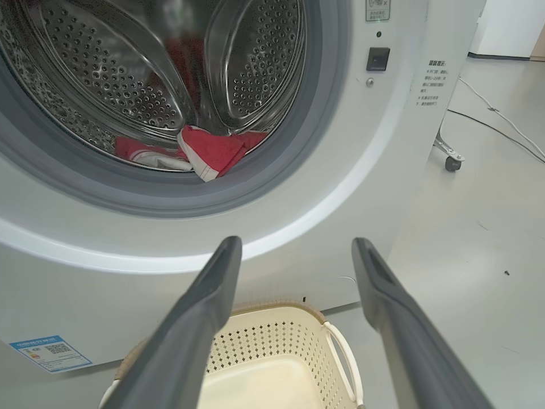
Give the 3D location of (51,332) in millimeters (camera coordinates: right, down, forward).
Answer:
(-279, 163, 366)

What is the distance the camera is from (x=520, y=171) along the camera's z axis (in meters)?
0.90

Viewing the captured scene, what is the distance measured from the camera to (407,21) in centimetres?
21.6

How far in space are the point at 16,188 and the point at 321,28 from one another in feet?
0.97

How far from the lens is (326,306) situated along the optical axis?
1.608 feet

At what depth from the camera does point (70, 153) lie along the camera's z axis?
27.8 centimetres

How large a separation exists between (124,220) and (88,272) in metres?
0.07

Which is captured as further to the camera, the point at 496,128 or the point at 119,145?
the point at 496,128

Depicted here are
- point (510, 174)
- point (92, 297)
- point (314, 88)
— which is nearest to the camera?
point (314, 88)

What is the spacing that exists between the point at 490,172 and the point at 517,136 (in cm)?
45.6

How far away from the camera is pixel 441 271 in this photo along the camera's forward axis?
0.59m

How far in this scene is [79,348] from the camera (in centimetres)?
40.4

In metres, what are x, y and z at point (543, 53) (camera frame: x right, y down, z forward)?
(2.687, -1.511, 2.314)

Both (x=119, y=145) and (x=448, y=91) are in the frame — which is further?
(x=119, y=145)

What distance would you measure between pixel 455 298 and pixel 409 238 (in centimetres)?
17.5

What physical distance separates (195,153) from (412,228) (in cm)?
59.4

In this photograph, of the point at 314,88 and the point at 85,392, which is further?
the point at 85,392

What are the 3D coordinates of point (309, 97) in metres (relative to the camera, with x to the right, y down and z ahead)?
(0.035, -0.101, 0.257)

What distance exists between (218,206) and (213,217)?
0.02 metres

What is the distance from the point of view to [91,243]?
0.31m

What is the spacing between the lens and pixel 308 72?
252 millimetres

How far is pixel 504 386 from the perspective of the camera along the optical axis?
40.4 centimetres

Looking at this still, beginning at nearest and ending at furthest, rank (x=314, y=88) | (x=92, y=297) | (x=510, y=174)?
(x=314, y=88) < (x=92, y=297) < (x=510, y=174)
